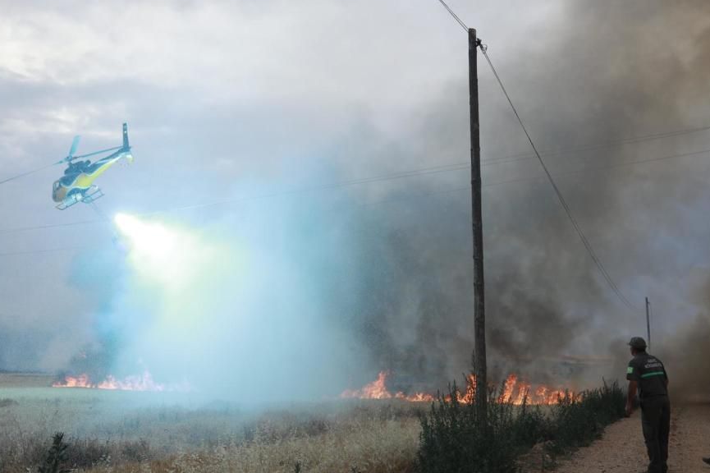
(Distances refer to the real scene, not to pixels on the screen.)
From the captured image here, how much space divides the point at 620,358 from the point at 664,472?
34.5m

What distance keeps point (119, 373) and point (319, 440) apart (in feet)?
156

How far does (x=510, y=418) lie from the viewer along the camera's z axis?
12576mm

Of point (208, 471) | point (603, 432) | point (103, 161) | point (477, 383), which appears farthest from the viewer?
point (103, 161)

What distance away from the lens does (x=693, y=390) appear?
1319 inches

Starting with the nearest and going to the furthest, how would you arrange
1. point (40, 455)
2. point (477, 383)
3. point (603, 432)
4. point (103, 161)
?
point (477, 383), point (40, 455), point (603, 432), point (103, 161)

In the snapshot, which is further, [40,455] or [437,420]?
[40,455]

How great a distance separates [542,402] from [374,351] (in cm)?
1582

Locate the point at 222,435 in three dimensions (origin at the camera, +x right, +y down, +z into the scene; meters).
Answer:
(-3.88, 5.82, 17.52)

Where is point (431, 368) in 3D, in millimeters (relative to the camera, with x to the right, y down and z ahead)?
(5043, 8711, 39428)

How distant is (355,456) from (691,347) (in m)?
34.6

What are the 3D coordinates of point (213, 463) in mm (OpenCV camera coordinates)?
(-2352, 3769, 9940)

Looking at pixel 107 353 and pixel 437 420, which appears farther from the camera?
pixel 107 353

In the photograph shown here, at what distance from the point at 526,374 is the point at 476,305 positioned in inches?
1043

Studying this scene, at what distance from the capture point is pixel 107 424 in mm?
21101

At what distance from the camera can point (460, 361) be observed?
125 feet

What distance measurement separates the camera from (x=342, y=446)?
11.1 m

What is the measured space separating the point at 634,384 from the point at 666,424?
880 mm

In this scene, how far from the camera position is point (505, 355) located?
123 feet

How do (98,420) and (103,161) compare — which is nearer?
(98,420)

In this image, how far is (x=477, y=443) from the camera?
362 inches

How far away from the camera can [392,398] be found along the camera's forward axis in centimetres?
3508

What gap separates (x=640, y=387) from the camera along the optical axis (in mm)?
9441
